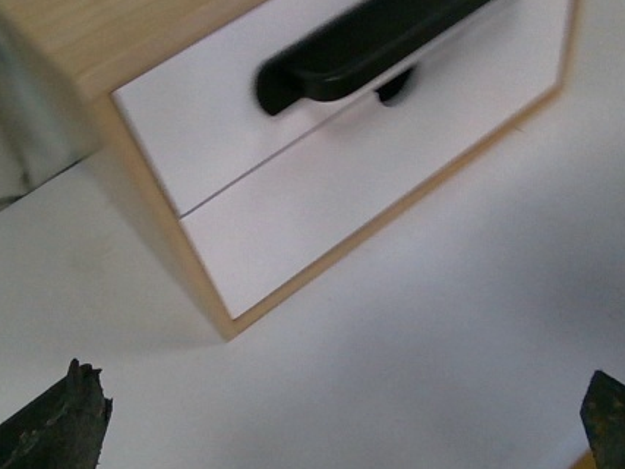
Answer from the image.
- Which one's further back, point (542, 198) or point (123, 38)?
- Point (542, 198)
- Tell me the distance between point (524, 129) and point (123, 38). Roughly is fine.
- 13 inches
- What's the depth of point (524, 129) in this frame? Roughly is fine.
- 19 inches
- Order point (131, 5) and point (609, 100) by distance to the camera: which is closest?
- Point (131, 5)
